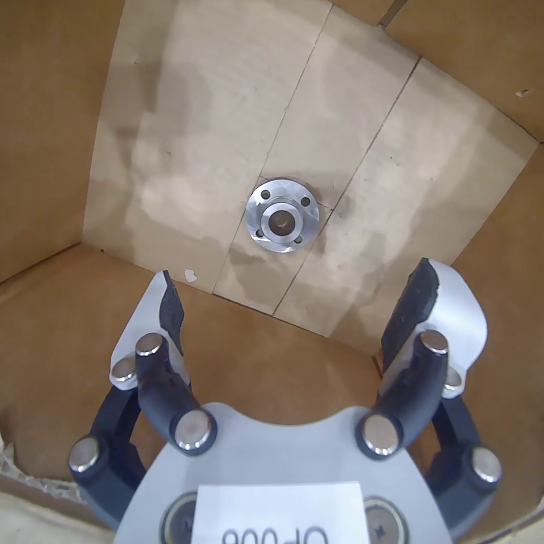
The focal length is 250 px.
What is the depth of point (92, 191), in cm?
17.8
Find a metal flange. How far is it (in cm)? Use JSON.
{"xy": [282, 223], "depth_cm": 17.9}
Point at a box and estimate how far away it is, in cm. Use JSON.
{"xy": [49, 129], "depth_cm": 12.5}
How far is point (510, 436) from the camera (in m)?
0.120
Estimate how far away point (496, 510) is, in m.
0.111
